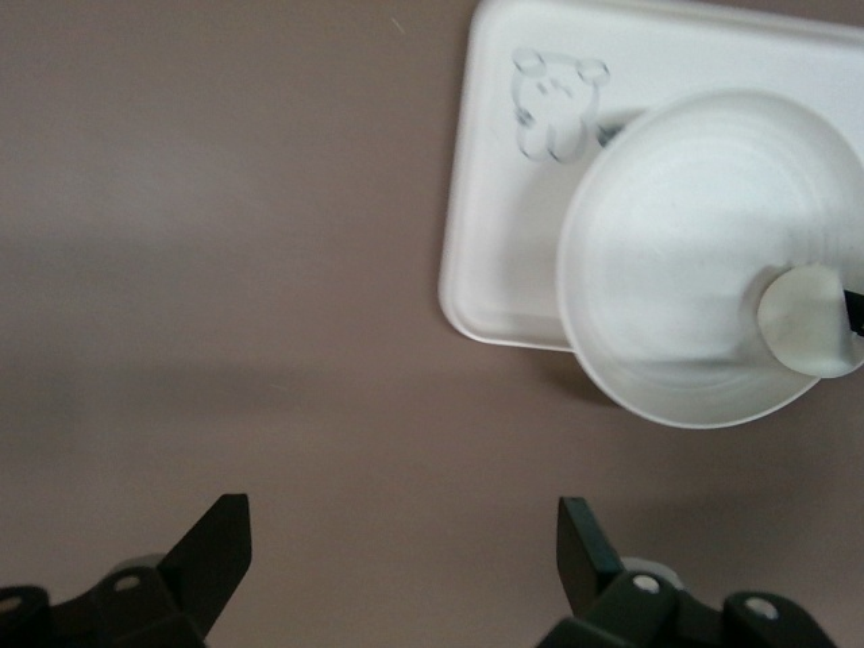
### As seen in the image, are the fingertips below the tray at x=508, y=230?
Yes

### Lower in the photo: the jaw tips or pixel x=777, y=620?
Pixel x=777, y=620

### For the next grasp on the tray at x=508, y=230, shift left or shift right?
Right

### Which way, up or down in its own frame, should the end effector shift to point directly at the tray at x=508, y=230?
Up

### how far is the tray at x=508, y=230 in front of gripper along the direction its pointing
182 millimetres

